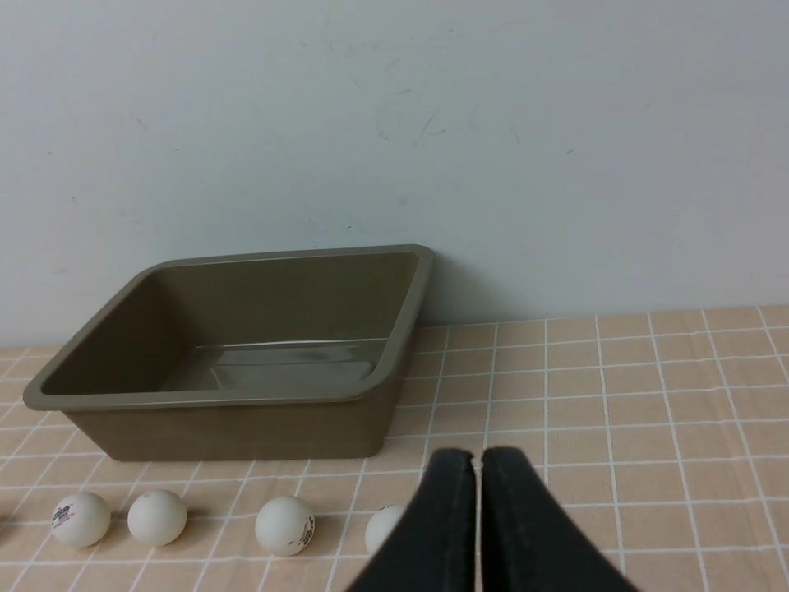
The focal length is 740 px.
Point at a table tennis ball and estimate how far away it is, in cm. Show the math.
Location: (287, 515)
Edge pixels: (265, 505), (305, 545)
Size in pixels = sqrt((305 - 265)^2 + (545 - 505)^2) = 57 px
Actual size ≈ 3.9 cm
Distance from the camera = focal length * actual size / size in pixels = 740 * 3.9 / 57 = 50.6 cm
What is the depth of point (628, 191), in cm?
64.5
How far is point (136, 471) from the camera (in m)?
0.627
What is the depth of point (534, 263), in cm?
69.8
